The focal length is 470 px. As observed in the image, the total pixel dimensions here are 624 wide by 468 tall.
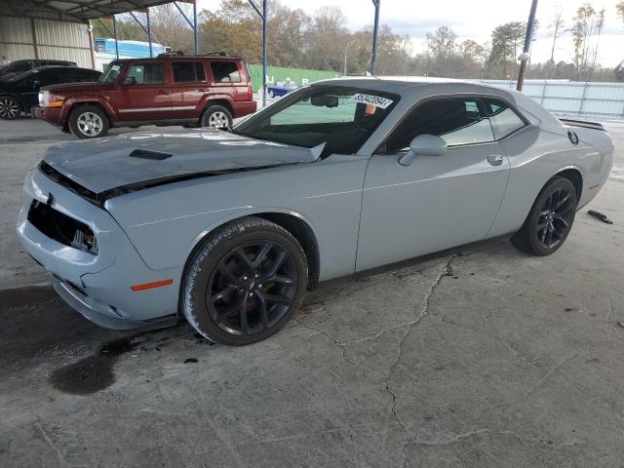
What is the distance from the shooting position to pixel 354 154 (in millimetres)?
2988

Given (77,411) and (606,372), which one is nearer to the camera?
(77,411)

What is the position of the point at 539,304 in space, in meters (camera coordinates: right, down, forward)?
(1.70, 0.53, 3.54)

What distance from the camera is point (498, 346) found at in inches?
116

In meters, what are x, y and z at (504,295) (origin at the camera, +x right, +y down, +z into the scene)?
(1.48, 0.48, 3.65)

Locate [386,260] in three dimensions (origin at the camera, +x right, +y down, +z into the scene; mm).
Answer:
(511, 184, 3248)

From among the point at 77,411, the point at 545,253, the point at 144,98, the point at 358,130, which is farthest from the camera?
the point at 144,98

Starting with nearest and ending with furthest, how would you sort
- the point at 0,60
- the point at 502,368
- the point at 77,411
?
the point at 77,411 < the point at 502,368 < the point at 0,60

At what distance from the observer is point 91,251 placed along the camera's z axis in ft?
7.69

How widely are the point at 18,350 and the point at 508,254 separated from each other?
399cm

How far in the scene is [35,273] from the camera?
12.1 ft

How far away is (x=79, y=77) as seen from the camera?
13906 mm

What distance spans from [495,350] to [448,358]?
1.11 ft

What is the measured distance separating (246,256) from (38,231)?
1208 millimetres

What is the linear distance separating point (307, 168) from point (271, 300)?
82 cm

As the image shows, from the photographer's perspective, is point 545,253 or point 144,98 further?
point 144,98

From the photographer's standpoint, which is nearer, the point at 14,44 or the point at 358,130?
the point at 358,130

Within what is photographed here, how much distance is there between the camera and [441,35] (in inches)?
2790

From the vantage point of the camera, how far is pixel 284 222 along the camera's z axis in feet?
9.23

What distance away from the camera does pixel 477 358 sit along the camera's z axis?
2803mm

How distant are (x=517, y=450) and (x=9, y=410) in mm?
2311

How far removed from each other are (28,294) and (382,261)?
2499mm

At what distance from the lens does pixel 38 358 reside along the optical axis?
8.52 ft
